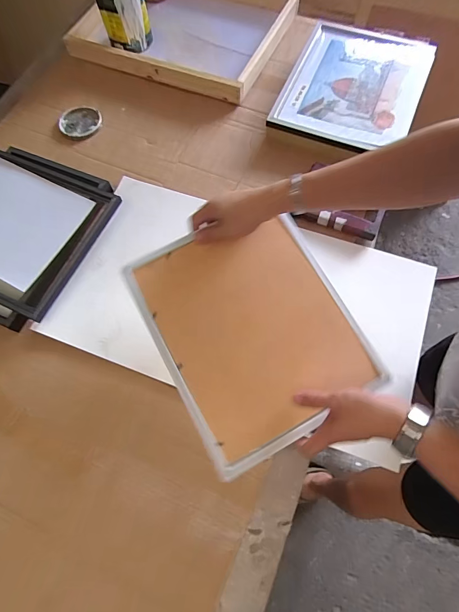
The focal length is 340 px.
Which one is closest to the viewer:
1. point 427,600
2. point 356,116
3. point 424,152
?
point 424,152

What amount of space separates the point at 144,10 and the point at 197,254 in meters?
0.695

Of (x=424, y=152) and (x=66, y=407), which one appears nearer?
(x=424, y=152)

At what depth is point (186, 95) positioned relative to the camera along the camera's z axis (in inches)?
31.45

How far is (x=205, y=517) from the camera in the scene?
487 mm

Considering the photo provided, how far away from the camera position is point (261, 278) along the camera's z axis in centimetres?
50.8

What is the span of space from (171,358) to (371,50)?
815 mm

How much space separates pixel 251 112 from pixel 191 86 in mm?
154

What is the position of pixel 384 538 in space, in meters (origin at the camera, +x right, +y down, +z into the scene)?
(0.510, 0.766, 1.117)

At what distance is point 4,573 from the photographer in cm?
47.2

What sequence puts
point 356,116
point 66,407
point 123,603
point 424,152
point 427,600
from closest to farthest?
point 424,152
point 123,603
point 66,407
point 356,116
point 427,600

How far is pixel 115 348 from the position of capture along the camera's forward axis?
1.856 feet

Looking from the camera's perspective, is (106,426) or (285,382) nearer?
(285,382)

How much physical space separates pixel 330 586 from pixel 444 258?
133.4cm

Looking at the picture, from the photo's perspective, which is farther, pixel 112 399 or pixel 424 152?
pixel 112 399

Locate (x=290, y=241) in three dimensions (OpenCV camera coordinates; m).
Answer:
(0.090, -0.096, 0.505)

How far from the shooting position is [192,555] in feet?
1.558

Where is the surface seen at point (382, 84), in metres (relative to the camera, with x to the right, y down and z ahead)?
(0.322, -0.468, 0.716)

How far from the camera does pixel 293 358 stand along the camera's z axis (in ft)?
1.627

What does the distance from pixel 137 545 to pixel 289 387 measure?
12.21 inches

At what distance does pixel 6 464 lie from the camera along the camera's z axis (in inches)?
20.86

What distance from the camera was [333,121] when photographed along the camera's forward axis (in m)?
0.688

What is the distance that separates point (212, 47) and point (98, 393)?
33.91 inches
